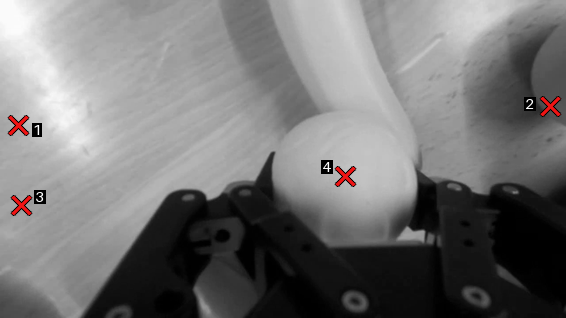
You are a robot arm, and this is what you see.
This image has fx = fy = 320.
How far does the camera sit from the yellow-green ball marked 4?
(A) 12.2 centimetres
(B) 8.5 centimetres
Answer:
A
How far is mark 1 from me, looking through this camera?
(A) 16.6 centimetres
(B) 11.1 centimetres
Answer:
A
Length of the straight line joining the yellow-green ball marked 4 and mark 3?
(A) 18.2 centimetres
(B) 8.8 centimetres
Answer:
A
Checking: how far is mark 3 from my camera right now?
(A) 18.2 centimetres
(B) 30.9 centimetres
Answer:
A
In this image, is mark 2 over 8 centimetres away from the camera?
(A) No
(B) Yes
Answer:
B
